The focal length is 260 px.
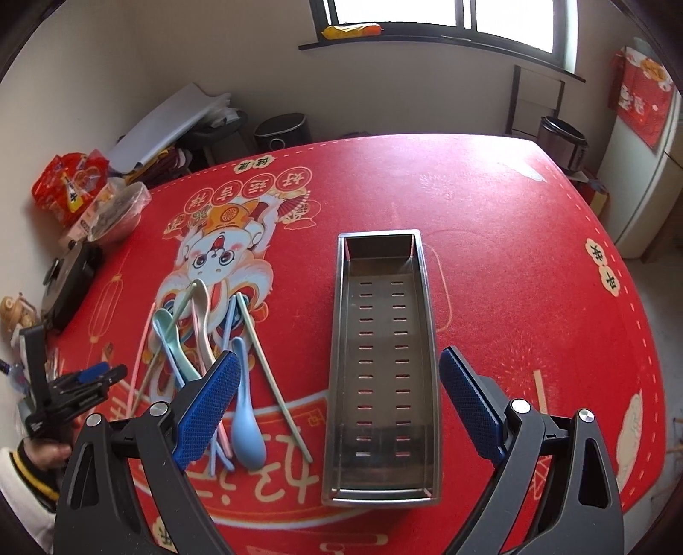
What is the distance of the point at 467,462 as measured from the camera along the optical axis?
0.610ft

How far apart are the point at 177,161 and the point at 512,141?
3.407ft

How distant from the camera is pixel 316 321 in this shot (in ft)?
0.98

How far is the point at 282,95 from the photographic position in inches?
38.58

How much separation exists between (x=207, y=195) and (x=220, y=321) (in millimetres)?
323

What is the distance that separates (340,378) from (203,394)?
16.3 centimetres

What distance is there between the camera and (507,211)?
34.6 centimetres

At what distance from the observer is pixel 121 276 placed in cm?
41.2

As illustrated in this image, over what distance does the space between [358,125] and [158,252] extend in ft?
3.59

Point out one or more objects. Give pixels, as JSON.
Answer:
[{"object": "empty steel tray", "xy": [420, 299]}]

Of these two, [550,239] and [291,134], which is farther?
[291,134]

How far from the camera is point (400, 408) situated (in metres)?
0.23

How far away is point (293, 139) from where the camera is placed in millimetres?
976

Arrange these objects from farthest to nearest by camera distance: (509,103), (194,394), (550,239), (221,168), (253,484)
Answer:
(509,103) > (221,168) > (550,239) > (253,484) > (194,394)

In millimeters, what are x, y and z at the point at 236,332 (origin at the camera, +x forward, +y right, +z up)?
(305, -123, -60)

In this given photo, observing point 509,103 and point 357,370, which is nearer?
point 357,370

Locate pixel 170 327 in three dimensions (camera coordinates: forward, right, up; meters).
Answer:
(0.301, -0.222, -0.059)

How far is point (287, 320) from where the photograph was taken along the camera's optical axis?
30.4cm
